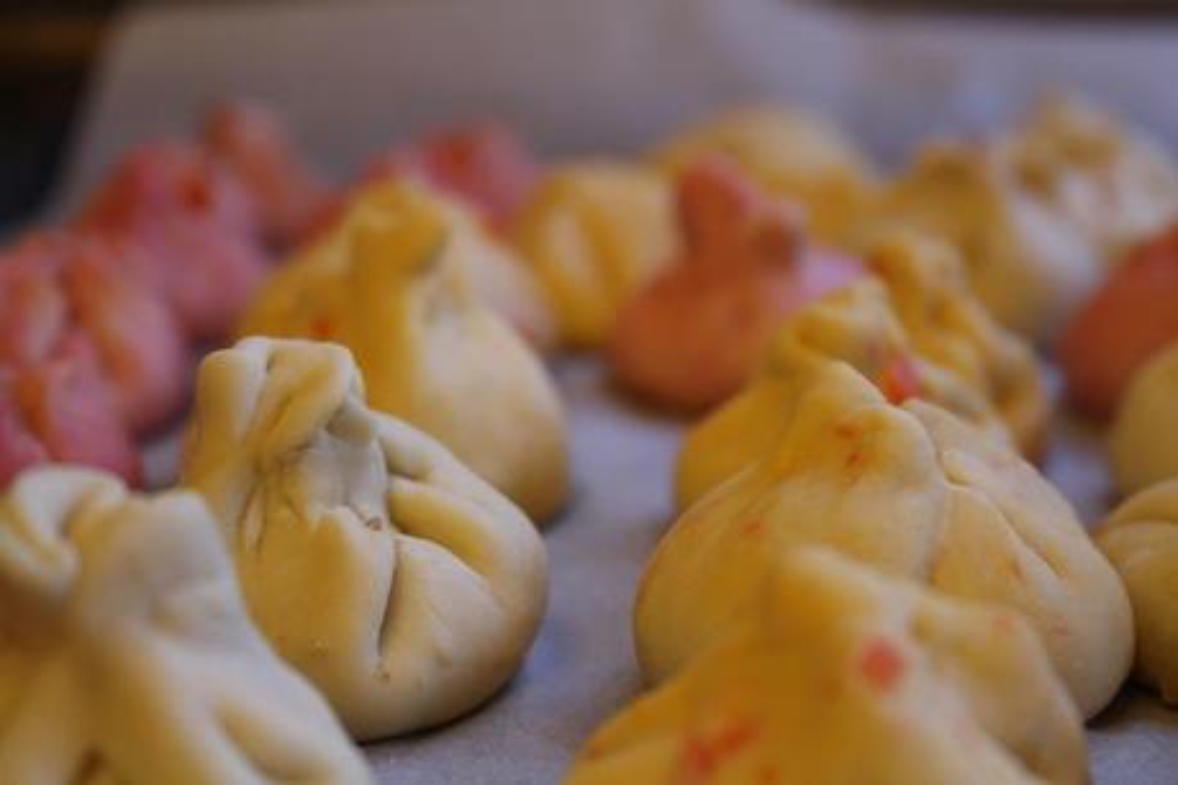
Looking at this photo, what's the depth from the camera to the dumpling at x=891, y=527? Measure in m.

0.330

